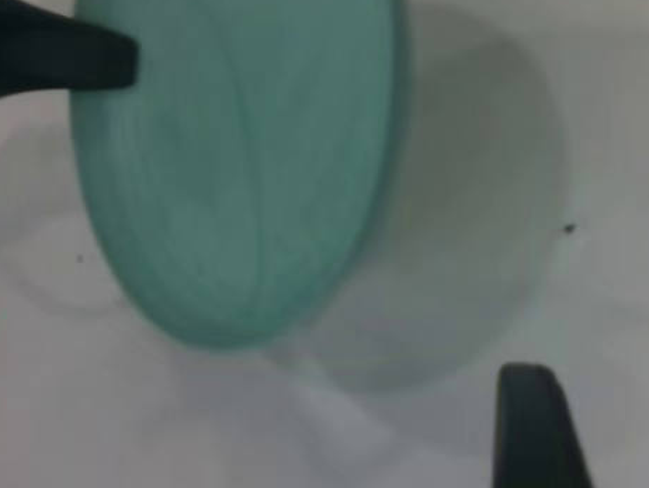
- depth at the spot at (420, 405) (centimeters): 35
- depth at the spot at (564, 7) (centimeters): 37
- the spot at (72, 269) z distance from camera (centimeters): 49
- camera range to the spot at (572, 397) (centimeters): 31
